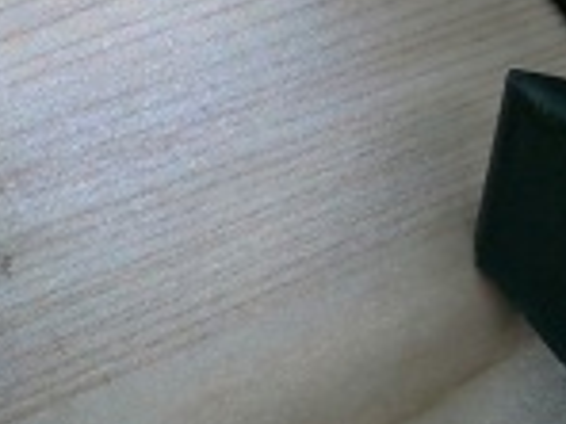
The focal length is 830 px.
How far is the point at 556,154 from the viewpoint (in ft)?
0.29

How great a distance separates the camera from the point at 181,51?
0.11m

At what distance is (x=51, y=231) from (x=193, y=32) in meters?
0.04

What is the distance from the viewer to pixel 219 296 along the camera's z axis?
10.3 cm

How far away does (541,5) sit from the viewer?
0.13m

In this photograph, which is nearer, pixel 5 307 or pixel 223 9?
pixel 5 307

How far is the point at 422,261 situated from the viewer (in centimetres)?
11.1

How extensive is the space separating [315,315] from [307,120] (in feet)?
0.09

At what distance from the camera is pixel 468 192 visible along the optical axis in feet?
0.38

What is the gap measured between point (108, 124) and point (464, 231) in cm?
4.8

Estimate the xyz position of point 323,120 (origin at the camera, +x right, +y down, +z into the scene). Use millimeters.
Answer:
(5, -12, 115)

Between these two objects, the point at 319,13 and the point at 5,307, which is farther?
the point at 319,13

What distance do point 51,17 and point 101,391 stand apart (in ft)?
0.17

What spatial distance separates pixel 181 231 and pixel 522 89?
42mm

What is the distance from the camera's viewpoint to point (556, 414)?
10.8 cm

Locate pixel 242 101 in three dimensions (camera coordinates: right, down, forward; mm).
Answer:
(-6, -15, 113)

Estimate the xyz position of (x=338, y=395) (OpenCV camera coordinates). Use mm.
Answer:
(6, 21, 103)

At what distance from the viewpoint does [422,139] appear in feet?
0.38

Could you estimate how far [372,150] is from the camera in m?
0.12

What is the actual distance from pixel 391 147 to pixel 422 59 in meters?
0.01
